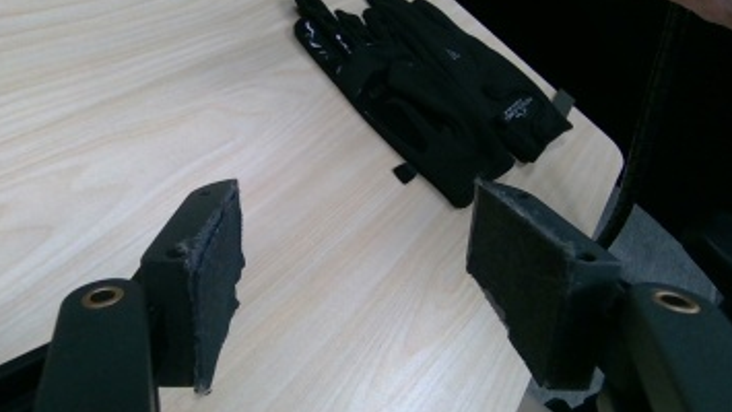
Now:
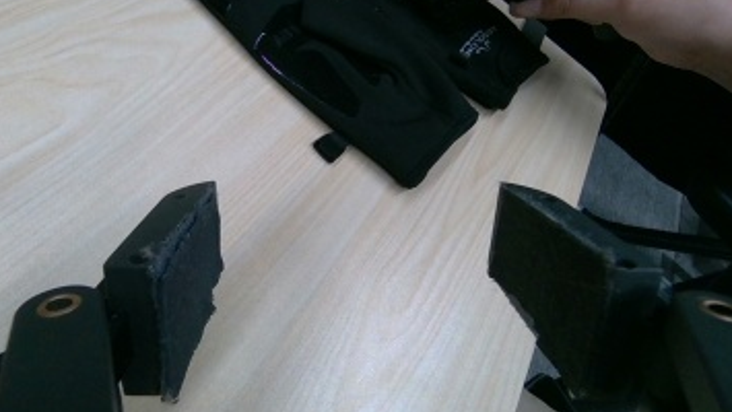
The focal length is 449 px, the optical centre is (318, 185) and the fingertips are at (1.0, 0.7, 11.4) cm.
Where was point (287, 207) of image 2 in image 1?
[371, 213]
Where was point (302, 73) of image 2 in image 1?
[387, 118]
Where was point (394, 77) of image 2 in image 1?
[452, 127]
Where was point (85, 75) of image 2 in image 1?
[247, 107]
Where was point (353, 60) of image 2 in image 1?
[423, 113]
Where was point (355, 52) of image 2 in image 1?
[424, 107]
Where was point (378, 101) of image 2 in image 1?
[440, 143]
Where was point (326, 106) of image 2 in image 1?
[403, 143]
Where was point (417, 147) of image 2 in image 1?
[467, 178]
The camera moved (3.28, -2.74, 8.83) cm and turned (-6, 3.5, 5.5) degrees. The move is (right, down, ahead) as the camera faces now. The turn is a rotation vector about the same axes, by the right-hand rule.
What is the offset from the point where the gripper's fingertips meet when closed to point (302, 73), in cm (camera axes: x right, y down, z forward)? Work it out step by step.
Match in image 1: (387, 118)
Lens distortion: small
With the camera's turn undone = (387, 118) rotated by (6, -3.5, -5.5) degrees = (351, 65)
Disparity in x = 351 - 302 = 49 px
Pixels from centre = 351 - 318 = 33 px
Depth = (focal length × move right - pixels from centre × move ahead) / disparity = (449 × 3.28 - 33 × 8.83) / 49 = (1472.72 - 291.39) / 49 = 1181.33 / 49 = 24.1 cm
Right of the camera = (x - centre x) × depth / focal length = (302 - 318) × 24.1 / 449 = -0.9 cm
Down from the camera = (y - centre y) × depth / focal length = (73 - 185) × 24.1 / 449 = -6.0 cm
Offset = (right, down, depth) - fingertips = (-0.9, -6.0, 24.1) - (1.0, 0.7, 11.4) = (-1.9, -6.7, 12.7) cm
Would closing now pinch that exact spot? no
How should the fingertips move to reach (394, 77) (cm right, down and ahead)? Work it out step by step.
Match in image 1: (452, 127)
Lens distortion: small
With the camera's turn undone = (452, 127) rotated by (6, -3.5, -5.5) degrees = (417, 68)
Disparity in x = 417 - 394 = 23 px
Pixels from centre = 417 - 318 = 99 px
Depth = (focal length × move right - pixels from centre × move ahead) / disparity = (449 × 3.28 - 99 × 8.83) / 23 = (1472.72 - 874.17) / 23 = 598.55 / 23 = 26.0 cm
Right of the camera = (x - centre x) × depth / focal length = (394 - 318) × 26.0 / 449 = 4.4 cm
Down from the camera = (y - centre y) × depth / focal length = (77 - 185) × 26.0 / 449 = -6.3 cm
Offset = (right, down, depth) - fingertips = (4.4, -6.3, 26.0) - (1.0, 0.7, 11.4) = (3.4, -7.0, 14.6) cm
Would closing now pinch that exact spot? no
